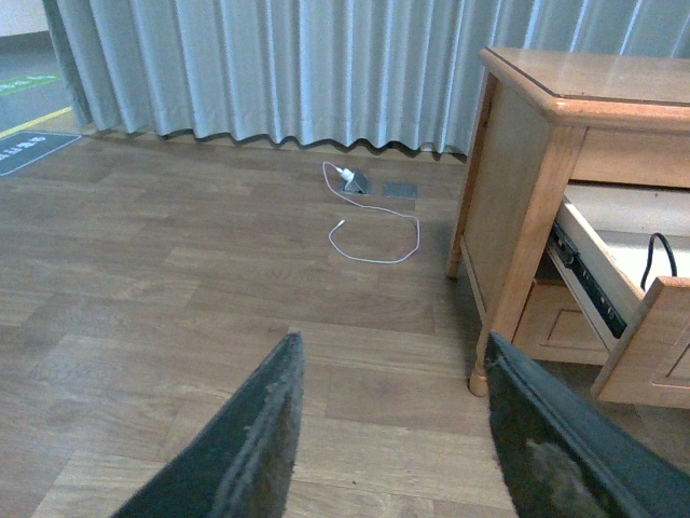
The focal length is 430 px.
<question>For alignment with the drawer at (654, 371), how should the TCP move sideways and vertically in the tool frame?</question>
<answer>Right 274 millimeters; down 209 millimeters.</answer>
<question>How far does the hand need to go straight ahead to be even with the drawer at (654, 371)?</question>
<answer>Around 209 millimeters.</answer>
